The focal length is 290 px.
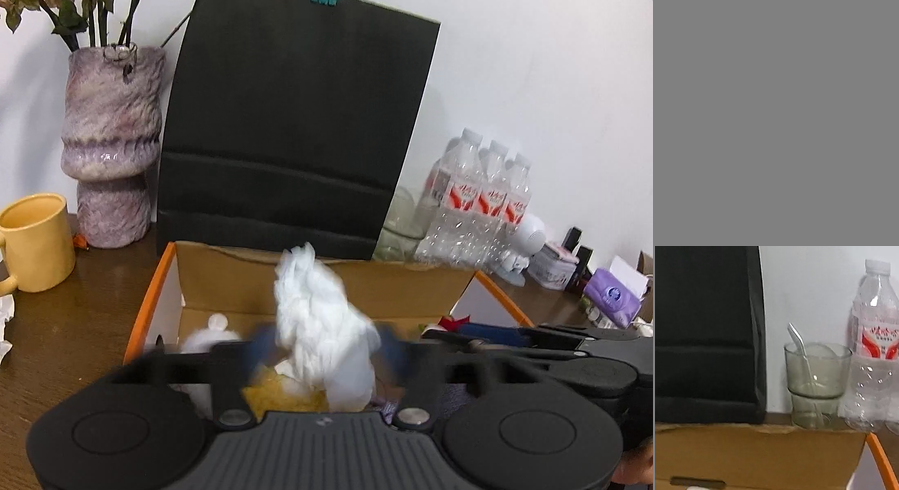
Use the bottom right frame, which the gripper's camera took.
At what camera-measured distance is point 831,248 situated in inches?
14.44

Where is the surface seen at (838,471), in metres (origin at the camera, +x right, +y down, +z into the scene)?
(0.062, 0.095, 0.259)

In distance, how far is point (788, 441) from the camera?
0.820 ft

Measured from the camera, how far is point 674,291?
0.286 meters

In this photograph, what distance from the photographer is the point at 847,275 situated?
1.235 ft

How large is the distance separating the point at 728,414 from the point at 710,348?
79 mm

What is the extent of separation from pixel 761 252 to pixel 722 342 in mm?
161

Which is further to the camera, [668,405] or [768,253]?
[768,253]

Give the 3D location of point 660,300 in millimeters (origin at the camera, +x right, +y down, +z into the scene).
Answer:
(-122, -78, 291)

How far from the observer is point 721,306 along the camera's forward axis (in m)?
0.283

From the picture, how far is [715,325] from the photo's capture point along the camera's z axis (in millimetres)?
291

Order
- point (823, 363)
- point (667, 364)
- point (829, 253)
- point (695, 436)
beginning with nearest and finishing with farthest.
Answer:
1. point (695, 436)
2. point (667, 364)
3. point (823, 363)
4. point (829, 253)

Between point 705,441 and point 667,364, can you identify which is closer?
point 705,441

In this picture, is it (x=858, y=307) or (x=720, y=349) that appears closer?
(x=720, y=349)

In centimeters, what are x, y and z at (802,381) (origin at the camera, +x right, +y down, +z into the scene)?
(3.1, 1.6, 35.3)

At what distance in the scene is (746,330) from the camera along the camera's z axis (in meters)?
0.286

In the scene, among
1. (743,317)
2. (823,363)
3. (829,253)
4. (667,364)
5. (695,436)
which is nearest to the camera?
(695,436)

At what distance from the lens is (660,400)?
1.073ft

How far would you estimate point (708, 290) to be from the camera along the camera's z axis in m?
0.280

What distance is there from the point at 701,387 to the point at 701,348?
4.7 cm

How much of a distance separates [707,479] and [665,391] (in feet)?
0.392

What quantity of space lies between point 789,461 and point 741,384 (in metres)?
0.099

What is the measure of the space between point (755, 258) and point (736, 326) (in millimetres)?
91
